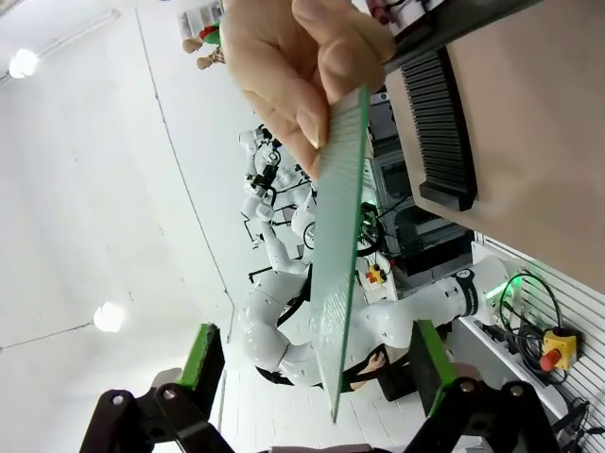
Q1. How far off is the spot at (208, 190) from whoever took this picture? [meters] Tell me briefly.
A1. 5.12 metres from the camera.

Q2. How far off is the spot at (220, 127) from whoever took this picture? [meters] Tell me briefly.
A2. 4.84 metres from the camera.

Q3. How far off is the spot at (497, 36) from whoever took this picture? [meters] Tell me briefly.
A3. 0.39 metres from the camera.

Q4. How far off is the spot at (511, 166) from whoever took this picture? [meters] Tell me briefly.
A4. 0.49 metres from the camera.

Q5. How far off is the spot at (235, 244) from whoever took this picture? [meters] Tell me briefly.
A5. 5.51 metres from the camera.

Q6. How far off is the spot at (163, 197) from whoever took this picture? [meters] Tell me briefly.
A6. 5.04 metres from the camera.

